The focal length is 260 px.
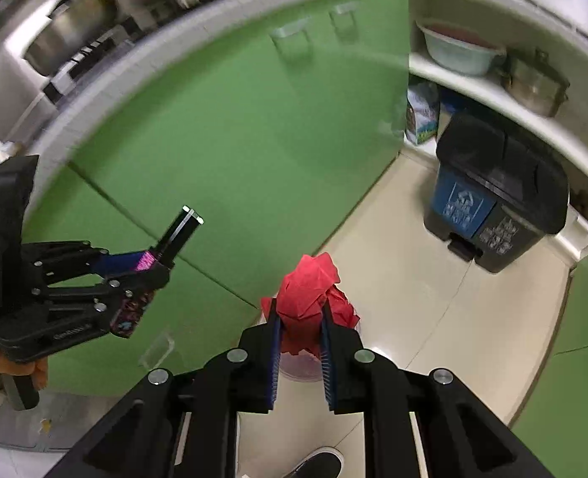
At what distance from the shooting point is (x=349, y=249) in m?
0.88

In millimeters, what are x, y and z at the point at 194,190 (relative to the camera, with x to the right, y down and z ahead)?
(-146, -72, 359)

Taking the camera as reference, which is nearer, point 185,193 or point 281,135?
point 185,193

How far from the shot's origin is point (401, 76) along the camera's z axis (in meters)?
0.64

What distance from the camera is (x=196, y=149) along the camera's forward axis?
320 millimetres

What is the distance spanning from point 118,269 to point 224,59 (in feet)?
0.89

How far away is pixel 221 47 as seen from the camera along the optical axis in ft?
0.81

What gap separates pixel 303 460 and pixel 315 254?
2.276 feet

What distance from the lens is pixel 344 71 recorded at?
0.44 metres

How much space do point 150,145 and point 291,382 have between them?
72.7 centimetres

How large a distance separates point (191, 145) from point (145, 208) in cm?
10.4

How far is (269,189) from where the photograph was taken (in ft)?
1.62

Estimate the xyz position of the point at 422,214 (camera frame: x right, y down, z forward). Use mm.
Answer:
(475, -91, 874)

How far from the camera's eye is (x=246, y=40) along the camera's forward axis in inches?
10.38

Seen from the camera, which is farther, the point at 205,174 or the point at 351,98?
the point at 351,98

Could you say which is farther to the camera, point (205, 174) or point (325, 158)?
point (325, 158)

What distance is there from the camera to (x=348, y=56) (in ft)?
1.38

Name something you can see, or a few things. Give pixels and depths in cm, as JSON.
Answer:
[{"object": "crumpled red paper", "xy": [308, 289], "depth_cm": 11.6}]
